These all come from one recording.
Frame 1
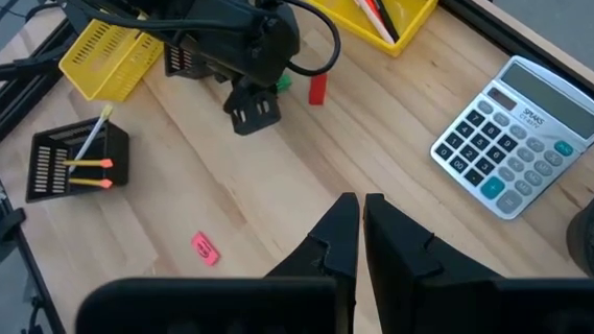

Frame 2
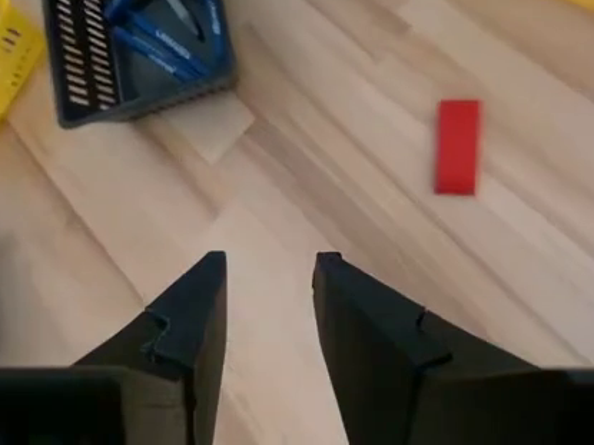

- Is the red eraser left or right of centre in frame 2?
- right
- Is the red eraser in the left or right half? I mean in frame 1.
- left
